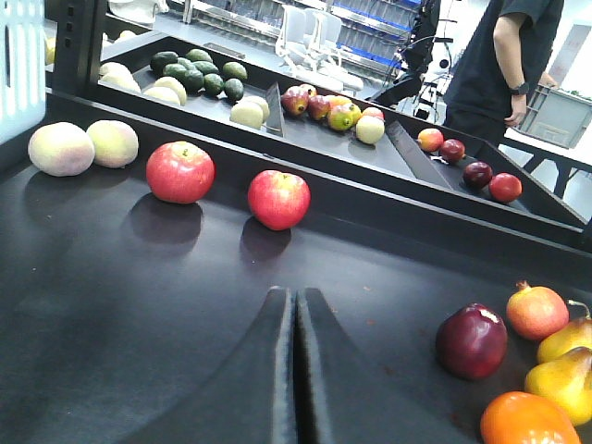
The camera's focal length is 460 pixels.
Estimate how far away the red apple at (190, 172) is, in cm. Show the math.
True size ≈ 9.9 cm
Endpoints: (146, 172), (215, 172)
Size in the image = 215 - 146 = 69 px
Depth = focal length * true size / size in the image = 460 * 9.9 / 69 = 66.0 cm
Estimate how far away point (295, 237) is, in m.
0.736
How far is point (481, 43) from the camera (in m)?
1.752
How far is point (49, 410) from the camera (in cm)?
35.9
